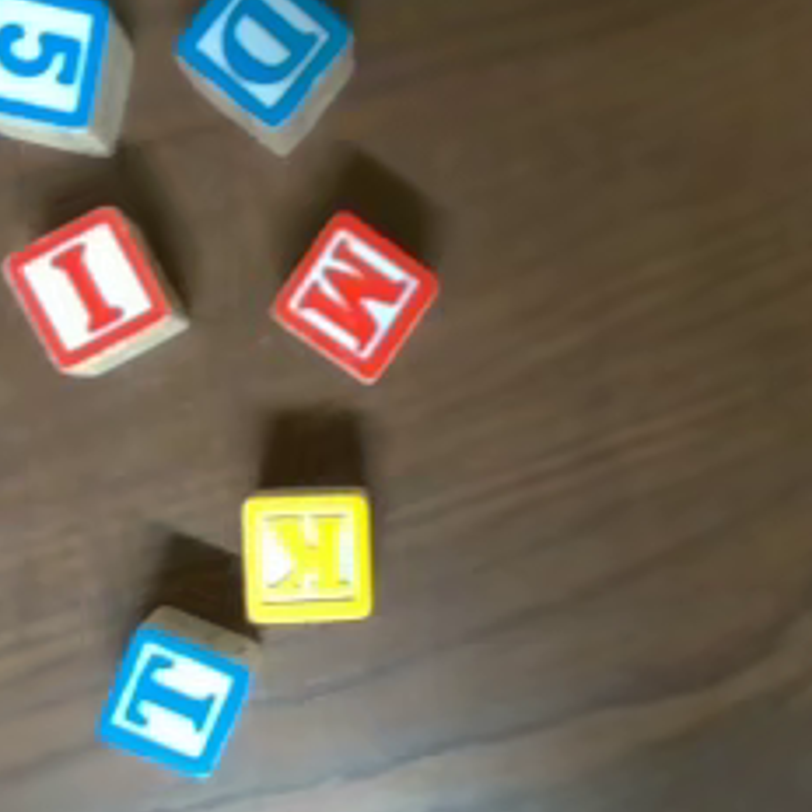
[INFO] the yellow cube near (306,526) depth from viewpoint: 0.27 m.
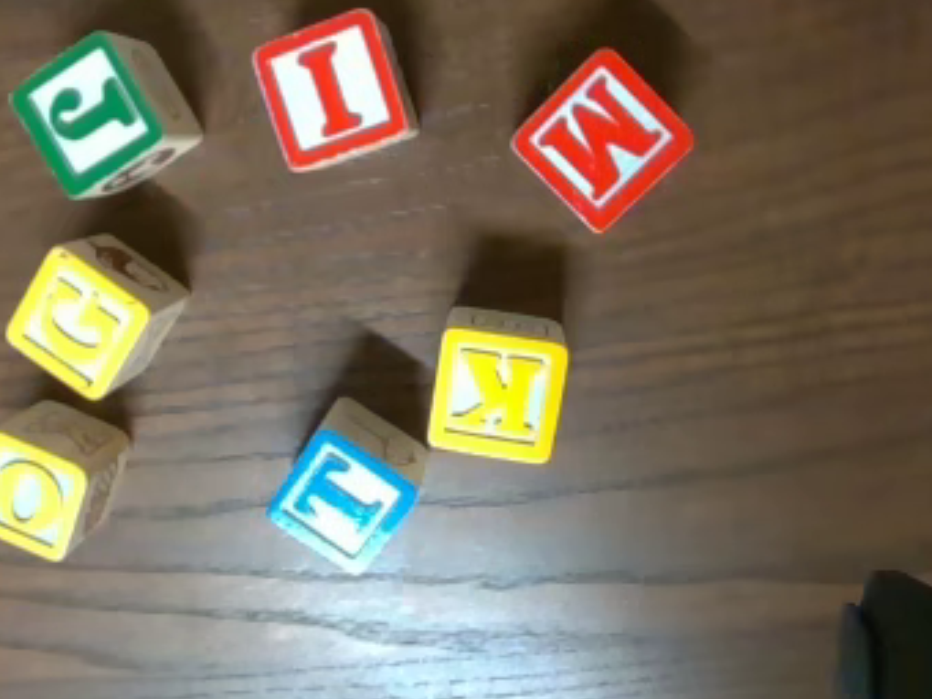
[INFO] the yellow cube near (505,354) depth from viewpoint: 0.21 m.
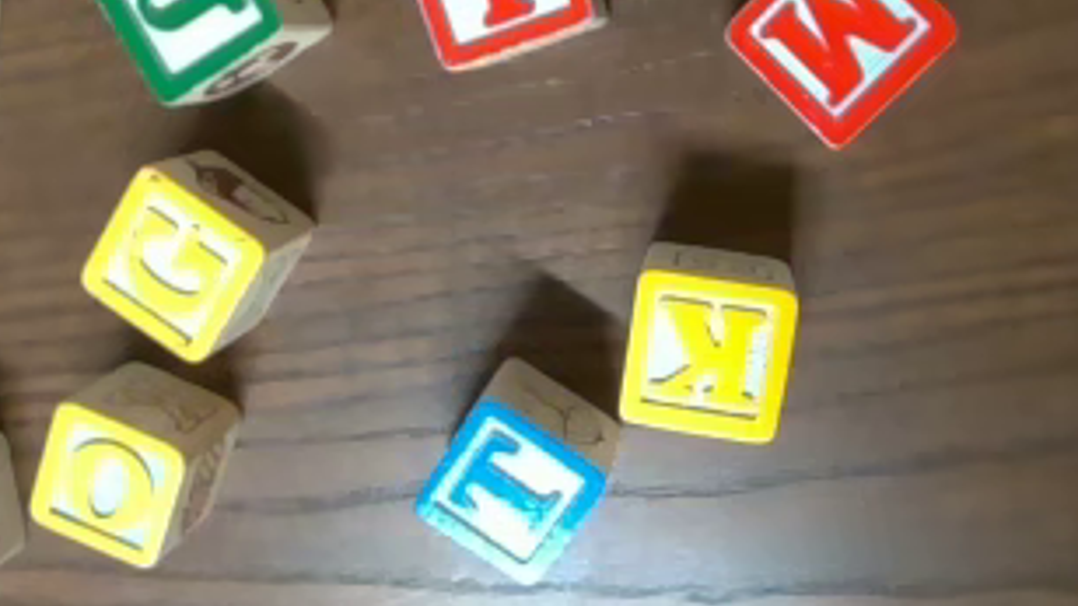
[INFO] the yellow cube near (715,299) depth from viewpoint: 0.21 m.
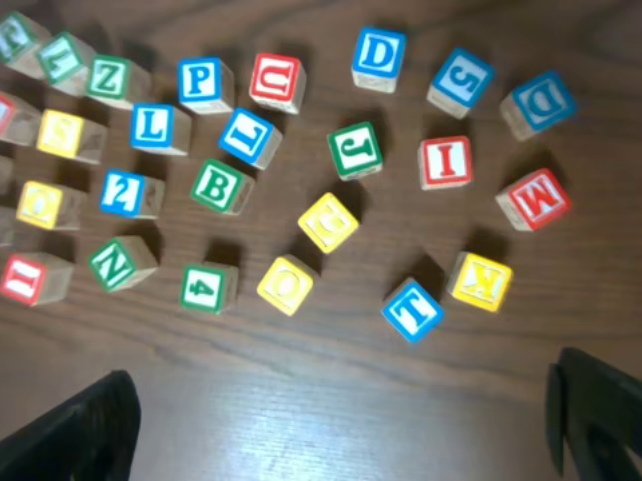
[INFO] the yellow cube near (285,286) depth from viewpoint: 0.29 m.
